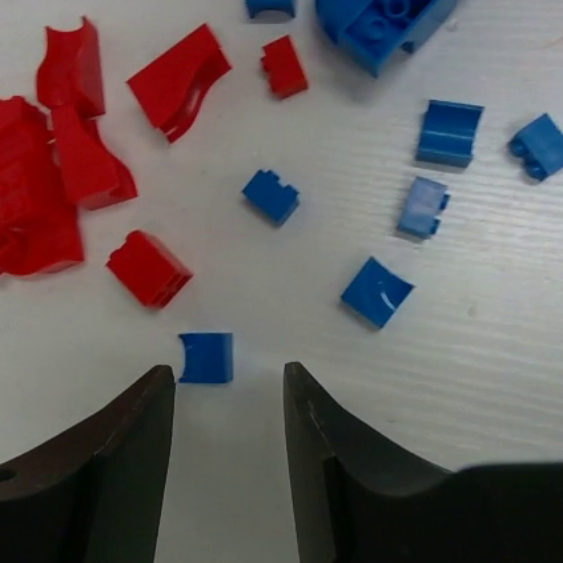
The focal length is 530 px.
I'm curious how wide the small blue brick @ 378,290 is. 15 mm.
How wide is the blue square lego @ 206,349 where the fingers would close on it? 15 mm.
